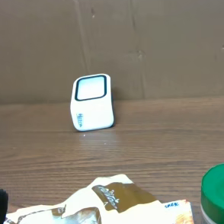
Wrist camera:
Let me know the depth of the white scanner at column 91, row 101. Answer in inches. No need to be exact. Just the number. 21
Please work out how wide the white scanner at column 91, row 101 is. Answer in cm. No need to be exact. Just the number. 9
